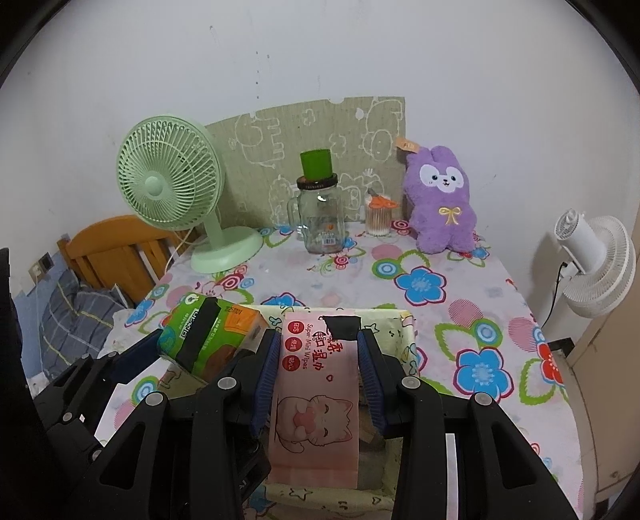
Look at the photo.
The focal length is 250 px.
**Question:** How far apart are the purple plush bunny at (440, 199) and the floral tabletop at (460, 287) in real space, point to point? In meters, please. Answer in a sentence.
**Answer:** A straight line from the purple plush bunny at (440, 199) to the floral tabletop at (460, 287) would be 0.162 meters long.

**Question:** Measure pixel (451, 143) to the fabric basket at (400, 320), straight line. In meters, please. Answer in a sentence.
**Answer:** Pixel (451, 143) and the fabric basket at (400, 320) are 0.450 meters apart.

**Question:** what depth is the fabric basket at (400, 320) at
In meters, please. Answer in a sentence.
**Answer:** Looking through the camera, the fabric basket at (400, 320) is about 0.192 meters away.

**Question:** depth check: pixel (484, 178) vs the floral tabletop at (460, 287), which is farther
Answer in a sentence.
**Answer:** Looking at pixel (484, 178) and the floral tabletop at (460, 287), the one further back is pixel (484, 178).

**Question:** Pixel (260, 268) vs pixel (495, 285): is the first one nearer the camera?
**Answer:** No

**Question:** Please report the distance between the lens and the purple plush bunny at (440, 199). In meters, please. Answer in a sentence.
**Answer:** The purple plush bunny at (440, 199) lies at roughly 0.388 meters from the camera.

